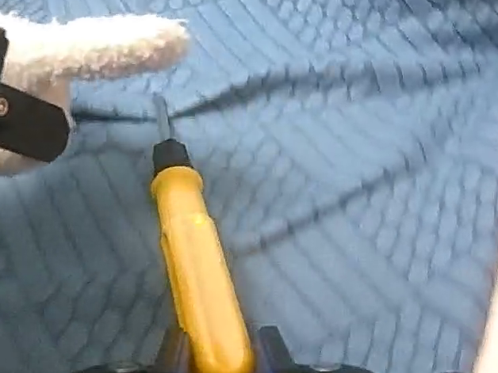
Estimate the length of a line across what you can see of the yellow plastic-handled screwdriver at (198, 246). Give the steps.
True size ≈ 1.6 cm
Edge pixels: (163, 255), (219, 242)
Size in the image = √((219 - 163)² + (255 - 242)²) = 57 px
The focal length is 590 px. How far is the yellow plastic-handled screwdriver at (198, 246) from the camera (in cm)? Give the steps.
Distance from the camera = focal length · true size / size in the image = 590 · 1.6 / 57 = 16.6 cm
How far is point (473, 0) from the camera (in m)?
0.306
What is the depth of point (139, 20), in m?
0.184
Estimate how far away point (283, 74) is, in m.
0.296
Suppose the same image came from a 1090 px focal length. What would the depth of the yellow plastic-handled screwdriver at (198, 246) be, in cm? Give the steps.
Distance from the camera = focal length · true size / size in the image = 1090 · 1.6 / 57 = 30.6 cm
